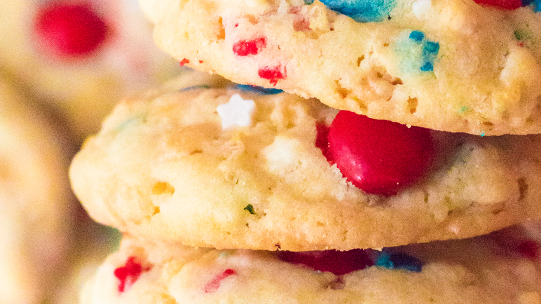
- how long is the red m&m candy at pixel (x=379, y=153) actually, not in the image
Use inches. Just the number.
= 0.5
